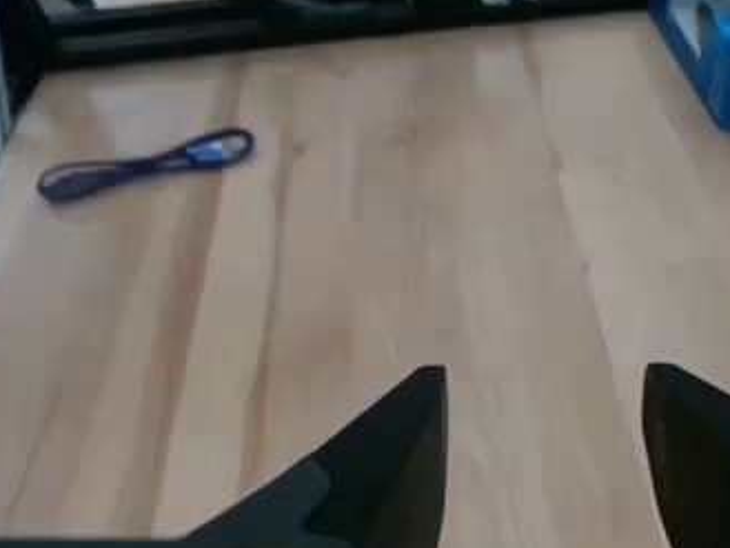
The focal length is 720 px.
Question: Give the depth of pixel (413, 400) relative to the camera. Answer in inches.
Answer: Around 3.5 in.

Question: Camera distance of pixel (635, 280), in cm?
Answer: Around 40.4 cm.

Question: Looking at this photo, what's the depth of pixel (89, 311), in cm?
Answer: Around 46.0 cm.

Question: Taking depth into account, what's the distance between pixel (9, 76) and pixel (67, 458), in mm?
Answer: Around 400 mm.

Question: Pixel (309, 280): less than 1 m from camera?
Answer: Yes.

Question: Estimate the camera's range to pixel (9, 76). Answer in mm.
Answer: Around 654 mm.

